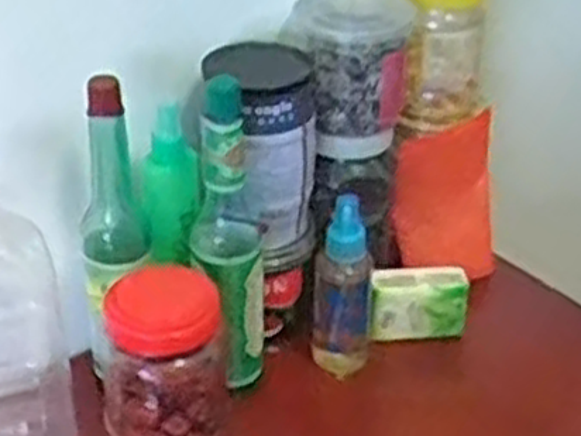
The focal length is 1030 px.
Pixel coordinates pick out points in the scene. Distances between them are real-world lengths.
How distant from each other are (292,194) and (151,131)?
108 millimetres

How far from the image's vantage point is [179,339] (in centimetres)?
62.8

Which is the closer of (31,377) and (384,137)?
(31,377)

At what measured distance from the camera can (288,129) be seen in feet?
2.27

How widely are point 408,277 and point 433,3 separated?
21.0cm

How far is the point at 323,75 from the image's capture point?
0.75 metres

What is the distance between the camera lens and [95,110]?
62.9 centimetres

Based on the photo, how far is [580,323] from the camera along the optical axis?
0.81 metres

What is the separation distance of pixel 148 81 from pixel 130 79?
1.2cm

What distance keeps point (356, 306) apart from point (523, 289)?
155 millimetres

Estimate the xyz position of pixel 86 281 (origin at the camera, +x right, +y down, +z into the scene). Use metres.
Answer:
(-0.136, 0.042, 0.685)

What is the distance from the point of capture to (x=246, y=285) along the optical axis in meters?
0.69

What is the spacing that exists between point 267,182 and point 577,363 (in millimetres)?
288

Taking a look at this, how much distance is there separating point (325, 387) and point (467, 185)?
189mm

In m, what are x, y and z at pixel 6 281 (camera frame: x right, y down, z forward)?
(-0.180, 0.040, 0.647)

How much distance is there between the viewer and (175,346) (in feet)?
2.06

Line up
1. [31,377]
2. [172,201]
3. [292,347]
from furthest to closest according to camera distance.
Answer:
[292,347] > [172,201] > [31,377]

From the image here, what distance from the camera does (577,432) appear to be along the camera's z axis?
0.81 m

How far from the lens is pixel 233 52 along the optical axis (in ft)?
2.31

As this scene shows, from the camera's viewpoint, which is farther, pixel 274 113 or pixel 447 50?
pixel 447 50

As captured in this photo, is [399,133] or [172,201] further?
[399,133]

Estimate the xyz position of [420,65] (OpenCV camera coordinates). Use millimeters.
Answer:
(99, -116, 793)

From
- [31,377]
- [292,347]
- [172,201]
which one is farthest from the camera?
[292,347]
